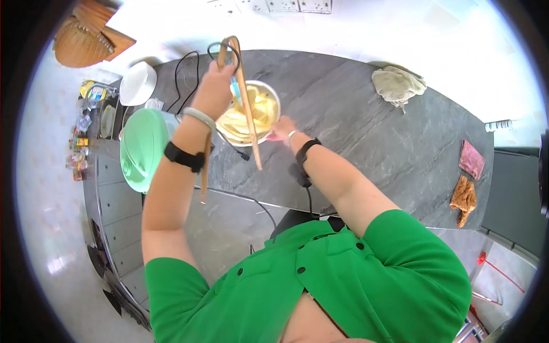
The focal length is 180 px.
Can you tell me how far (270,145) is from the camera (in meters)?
0.62

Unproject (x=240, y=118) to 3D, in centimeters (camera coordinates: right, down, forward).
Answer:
(-14.8, -18.1, 54.1)

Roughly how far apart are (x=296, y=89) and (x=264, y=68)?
0.523ft

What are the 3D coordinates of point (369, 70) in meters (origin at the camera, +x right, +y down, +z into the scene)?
(0.326, -0.404, 0.543)

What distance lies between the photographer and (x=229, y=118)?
1.771 feet

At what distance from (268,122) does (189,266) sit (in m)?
0.49

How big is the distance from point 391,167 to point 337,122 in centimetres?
26.4

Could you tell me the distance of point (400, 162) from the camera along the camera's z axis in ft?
1.84

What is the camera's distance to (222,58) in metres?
0.30

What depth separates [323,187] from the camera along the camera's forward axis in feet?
1.17

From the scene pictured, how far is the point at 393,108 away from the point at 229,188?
70.7 cm

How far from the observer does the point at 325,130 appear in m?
0.59

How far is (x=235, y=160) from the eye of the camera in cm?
64.1

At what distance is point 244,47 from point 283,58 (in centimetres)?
19.3

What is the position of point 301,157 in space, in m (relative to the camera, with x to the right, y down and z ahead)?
(0.037, -0.037, 0.410)

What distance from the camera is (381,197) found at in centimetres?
25.1

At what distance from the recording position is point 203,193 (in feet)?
0.96

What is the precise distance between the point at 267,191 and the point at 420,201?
629 millimetres
